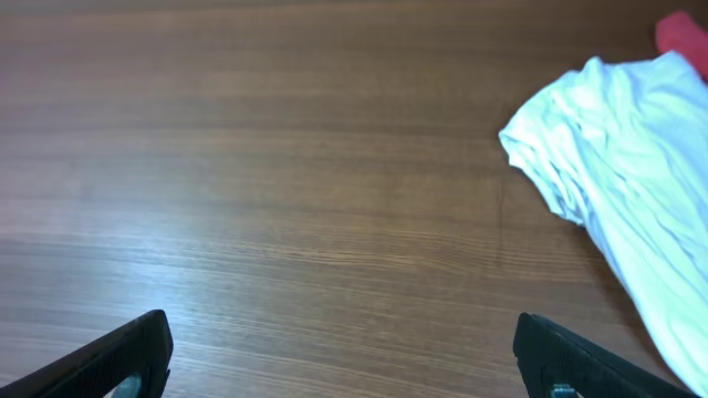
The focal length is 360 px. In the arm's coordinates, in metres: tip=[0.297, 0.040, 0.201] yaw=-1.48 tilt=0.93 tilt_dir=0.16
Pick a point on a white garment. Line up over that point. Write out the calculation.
White garment: at (605, 136)
Going straight down, the gripper lands at: (374, 371)
Gap right in the image ≈ 0.230 m
Gap up in the image ≈ 0.208 m
Image right, in the arm's axes = (cos(yaw), sin(yaw)) = (cos(-1.48), sin(-1.48)) = (0.091, -0.996)
Image up, in the arm's axes = (-sin(yaw), cos(yaw)) = (0.996, 0.091)
Move = gap right × image right + gap up × image up = 0.230 × (0.091, -0.996) + 0.208 × (0.996, 0.091) = (0.228, -0.210) m
New position = tip + move = (0.297, 0.040) + (0.228, -0.210) = (0.525, -0.170) m
Distance to move = √(0.228² + (-0.210)²) = 0.310 m
Lined up before the move (within 0.02 m)? 0.310 ≥ 0.02, so no
